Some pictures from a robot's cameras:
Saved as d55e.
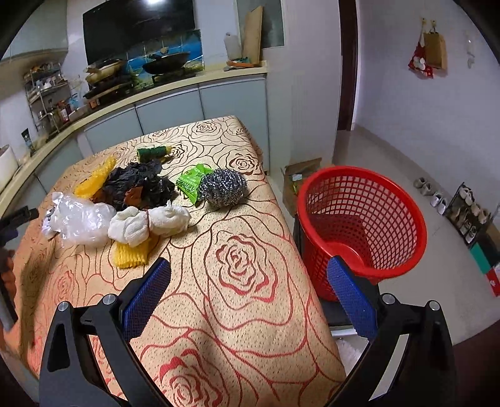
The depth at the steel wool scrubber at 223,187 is 22.2 centimeters.
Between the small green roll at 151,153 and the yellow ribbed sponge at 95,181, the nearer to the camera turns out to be the yellow ribbed sponge.
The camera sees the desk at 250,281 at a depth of 17.3 centimeters.
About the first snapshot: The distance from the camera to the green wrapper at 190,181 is 25.2 centimeters.
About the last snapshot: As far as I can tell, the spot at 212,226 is 22.7 centimeters from the camera.
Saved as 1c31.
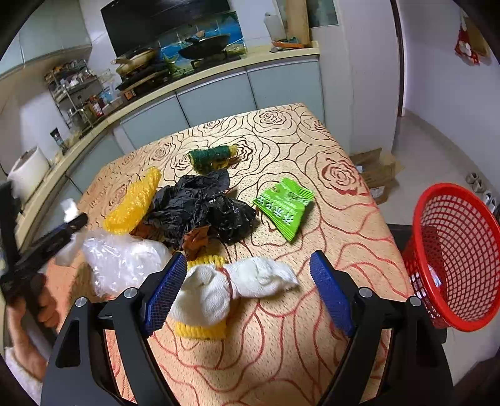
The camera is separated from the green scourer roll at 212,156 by 26.0 centimeters.
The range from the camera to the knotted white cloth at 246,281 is 12.2 centimeters.
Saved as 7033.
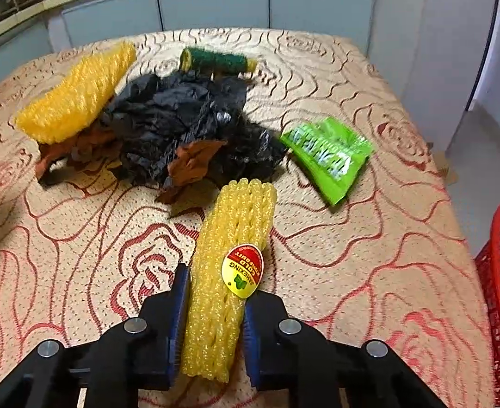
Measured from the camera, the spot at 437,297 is 12.9 centimeters away.
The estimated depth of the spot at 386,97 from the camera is 26.3 centimeters.
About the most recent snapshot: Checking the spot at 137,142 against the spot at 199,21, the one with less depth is the spot at 137,142.
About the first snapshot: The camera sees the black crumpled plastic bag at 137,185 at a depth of 22.2 centimeters.
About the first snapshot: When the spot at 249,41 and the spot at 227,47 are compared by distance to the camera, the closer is the spot at 249,41.
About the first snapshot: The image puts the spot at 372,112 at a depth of 165.0 centimeters.
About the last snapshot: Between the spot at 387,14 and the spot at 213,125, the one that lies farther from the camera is the spot at 387,14.
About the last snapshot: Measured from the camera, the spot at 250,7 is 77.6 centimeters away.
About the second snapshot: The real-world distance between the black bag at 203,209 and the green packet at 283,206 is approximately 7.3 centimeters.
